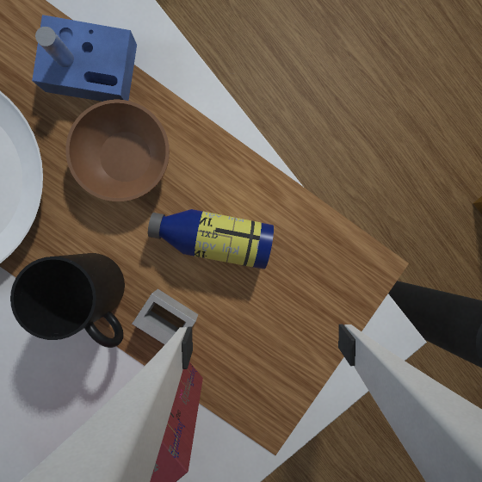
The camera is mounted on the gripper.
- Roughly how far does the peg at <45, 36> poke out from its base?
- 45 mm
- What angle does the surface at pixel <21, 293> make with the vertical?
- 0 degrees
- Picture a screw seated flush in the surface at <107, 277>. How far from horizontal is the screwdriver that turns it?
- 0 degrees
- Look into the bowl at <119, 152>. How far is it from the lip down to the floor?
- 31 mm
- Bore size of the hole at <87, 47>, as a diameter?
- 13 mm
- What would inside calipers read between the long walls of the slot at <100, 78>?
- 12 mm
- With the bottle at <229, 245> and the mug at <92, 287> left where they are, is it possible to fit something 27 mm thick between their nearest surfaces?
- yes
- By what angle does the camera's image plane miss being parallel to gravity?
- 87 degrees
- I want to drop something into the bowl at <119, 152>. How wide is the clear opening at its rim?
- 111 mm
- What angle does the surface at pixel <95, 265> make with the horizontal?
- 90 degrees
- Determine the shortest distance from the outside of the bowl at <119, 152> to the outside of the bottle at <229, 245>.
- 23 mm
